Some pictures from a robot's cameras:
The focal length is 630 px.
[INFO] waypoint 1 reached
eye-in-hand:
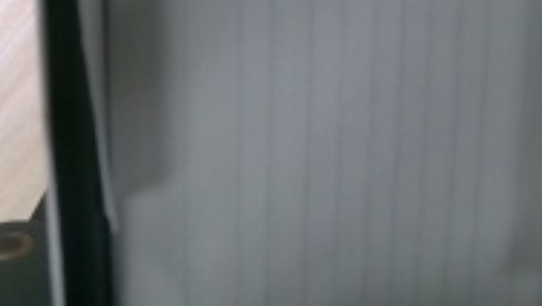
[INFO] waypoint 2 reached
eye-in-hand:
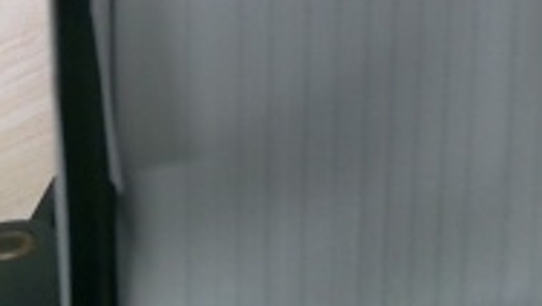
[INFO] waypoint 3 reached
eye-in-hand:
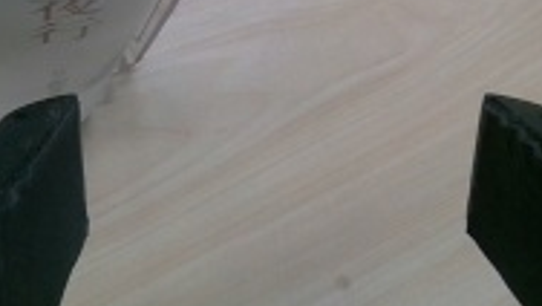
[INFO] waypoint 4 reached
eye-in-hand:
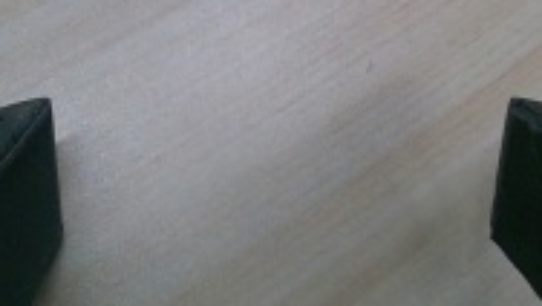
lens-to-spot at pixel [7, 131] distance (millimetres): 78
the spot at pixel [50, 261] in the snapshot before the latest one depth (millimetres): 82
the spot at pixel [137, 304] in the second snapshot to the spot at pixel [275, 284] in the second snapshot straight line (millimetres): 14
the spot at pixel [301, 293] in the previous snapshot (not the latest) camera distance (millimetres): 276
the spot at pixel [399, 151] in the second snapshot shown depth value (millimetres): 60
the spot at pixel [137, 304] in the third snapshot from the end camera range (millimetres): 62
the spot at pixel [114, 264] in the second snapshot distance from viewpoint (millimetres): 61
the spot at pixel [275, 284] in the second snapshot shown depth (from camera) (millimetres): 62
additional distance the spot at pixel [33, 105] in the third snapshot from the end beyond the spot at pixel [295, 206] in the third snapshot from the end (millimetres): 202
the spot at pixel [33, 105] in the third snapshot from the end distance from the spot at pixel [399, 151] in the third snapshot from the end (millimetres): 234
